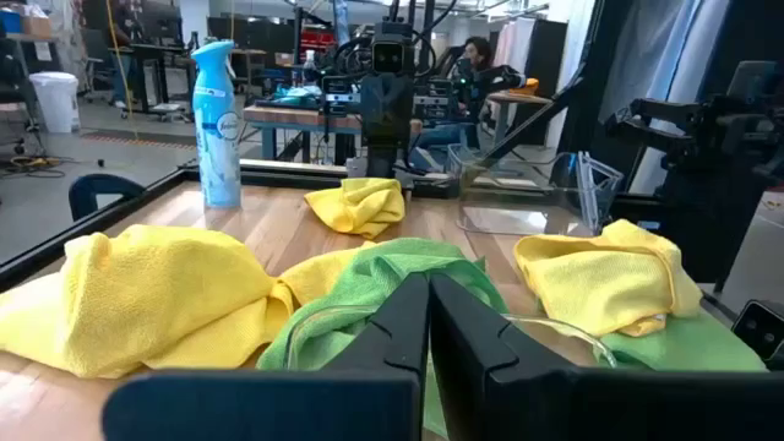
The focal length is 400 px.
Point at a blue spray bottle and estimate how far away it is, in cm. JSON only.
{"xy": [216, 121], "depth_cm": 57.9}
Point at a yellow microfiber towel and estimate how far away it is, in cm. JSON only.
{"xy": [162, 298], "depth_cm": 30.1}
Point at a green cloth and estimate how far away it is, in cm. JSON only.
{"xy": [382, 263], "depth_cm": 35.4}
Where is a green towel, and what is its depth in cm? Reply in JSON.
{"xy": [695, 344], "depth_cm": 35.9}
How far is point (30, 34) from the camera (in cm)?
368.4
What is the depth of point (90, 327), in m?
0.27
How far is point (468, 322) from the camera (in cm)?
7.5
